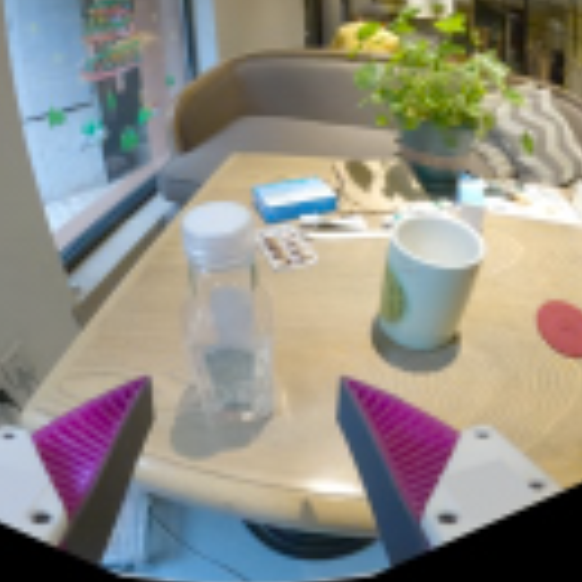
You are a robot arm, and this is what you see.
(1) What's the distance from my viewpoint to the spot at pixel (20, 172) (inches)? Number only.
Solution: 26.6
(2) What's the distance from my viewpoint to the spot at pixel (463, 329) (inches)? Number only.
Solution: 14.3
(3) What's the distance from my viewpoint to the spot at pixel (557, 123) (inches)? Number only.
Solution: 44.5
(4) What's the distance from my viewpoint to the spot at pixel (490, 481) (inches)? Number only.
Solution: 3.2
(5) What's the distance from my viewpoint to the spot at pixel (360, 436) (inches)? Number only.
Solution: 5.0
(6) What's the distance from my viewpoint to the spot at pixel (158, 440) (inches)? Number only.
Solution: 10.7
